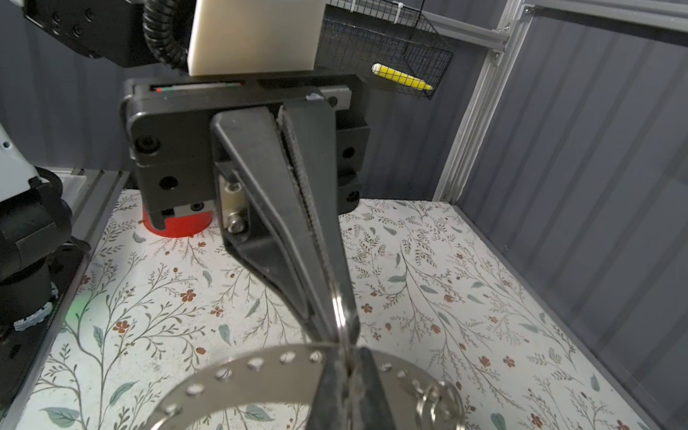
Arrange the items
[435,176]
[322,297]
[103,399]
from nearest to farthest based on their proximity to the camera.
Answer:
[322,297] → [103,399] → [435,176]

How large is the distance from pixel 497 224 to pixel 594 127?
0.905ft

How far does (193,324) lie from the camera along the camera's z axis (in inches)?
17.62

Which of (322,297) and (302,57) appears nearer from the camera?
(322,297)

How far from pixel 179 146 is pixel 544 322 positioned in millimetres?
642

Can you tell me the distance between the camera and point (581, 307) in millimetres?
604

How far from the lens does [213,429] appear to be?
0.36 meters

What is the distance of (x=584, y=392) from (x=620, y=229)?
0.770 ft

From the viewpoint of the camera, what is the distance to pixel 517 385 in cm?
48.4

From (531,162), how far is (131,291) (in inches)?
28.40

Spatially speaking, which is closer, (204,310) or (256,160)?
(256,160)

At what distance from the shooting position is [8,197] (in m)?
0.32

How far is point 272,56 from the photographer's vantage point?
0.458ft

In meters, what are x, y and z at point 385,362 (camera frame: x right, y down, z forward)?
(0.012, 0.038, 0.102)

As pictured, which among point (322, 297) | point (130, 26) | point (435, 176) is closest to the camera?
point (322, 297)

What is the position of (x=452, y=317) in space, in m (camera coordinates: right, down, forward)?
(0.170, 0.147, 0.555)

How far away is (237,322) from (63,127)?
18.50 inches

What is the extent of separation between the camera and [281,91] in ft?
0.44

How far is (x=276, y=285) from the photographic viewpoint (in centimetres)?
13.1

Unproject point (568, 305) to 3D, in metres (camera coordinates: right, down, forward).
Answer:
(0.402, 0.148, 0.626)

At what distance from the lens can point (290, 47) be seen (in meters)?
0.14

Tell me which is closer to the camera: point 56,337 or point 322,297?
point 322,297

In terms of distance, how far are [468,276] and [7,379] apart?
0.62 meters
